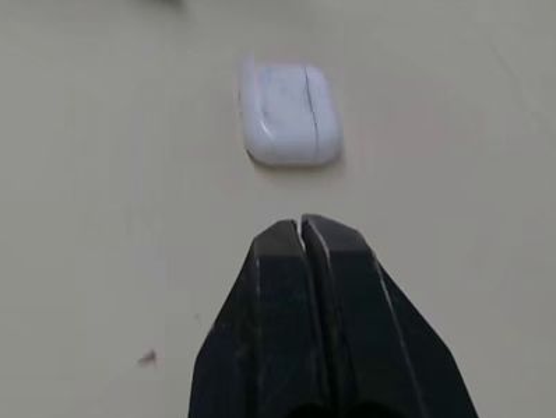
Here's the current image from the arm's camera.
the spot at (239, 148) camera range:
0.238 m
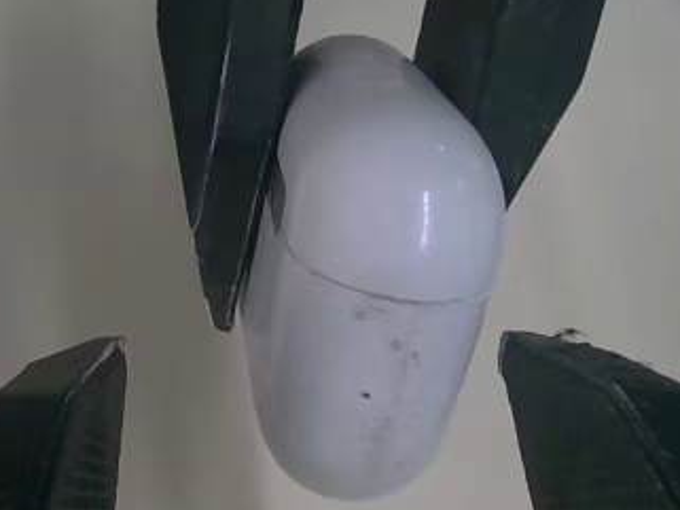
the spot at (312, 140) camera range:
0.083 m
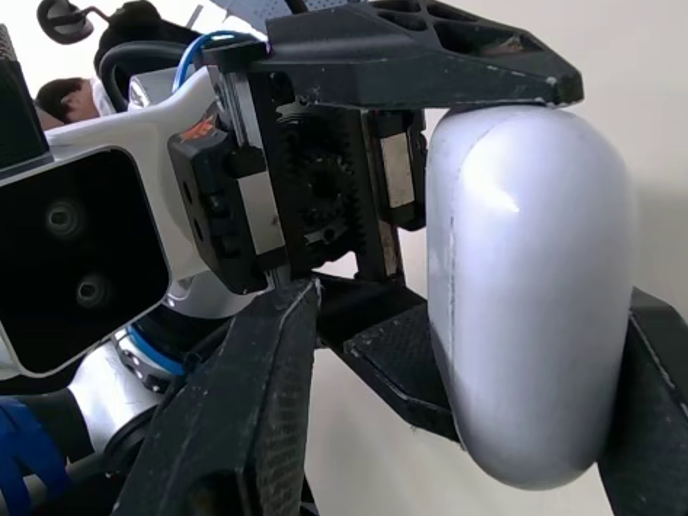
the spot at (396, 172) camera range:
0.147 m
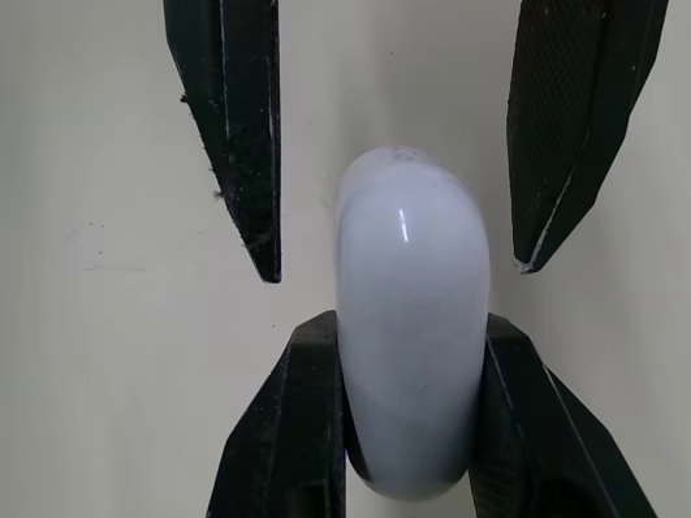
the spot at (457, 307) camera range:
0.065 m
